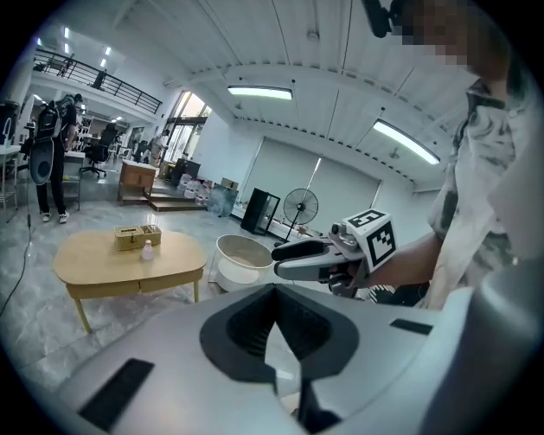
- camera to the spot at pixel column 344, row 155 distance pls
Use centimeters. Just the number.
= 316.5
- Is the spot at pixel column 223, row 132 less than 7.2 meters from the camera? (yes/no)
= Yes.
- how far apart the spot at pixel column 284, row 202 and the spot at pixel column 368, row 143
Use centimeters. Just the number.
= 251.2
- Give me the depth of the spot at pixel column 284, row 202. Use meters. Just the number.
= 3.234
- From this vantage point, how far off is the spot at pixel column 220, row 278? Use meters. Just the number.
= 1.284
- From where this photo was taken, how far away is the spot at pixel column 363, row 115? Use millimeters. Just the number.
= 1677
